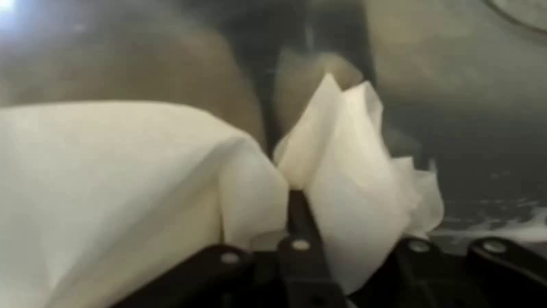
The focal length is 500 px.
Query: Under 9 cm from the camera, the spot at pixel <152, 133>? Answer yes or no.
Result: no
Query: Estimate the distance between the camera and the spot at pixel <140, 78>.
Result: I'd estimate 14.3 cm.
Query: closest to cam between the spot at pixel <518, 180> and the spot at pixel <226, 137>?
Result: The spot at pixel <226, 137>, by the look of it.
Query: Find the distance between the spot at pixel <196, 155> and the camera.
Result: About 13.5 cm from the camera.
